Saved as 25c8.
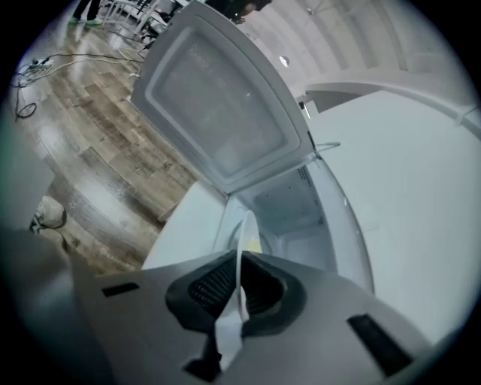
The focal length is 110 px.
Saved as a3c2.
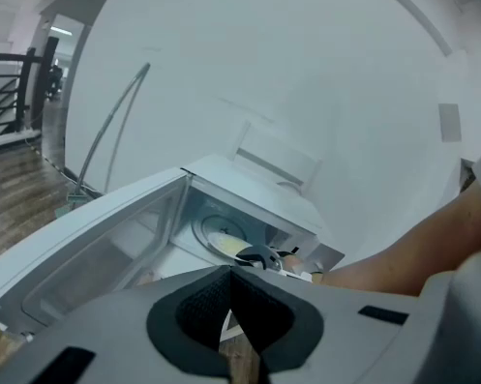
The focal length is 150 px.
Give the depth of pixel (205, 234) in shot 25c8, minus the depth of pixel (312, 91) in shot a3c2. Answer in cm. -26.4
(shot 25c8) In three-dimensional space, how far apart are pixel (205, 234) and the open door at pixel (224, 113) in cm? 24.3
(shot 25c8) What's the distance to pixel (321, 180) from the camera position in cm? 15.4
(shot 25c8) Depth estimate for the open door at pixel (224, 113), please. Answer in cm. 17.2
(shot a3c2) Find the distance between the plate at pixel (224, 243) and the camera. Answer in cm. 43.2
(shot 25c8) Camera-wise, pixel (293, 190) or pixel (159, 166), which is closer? pixel (293, 190)
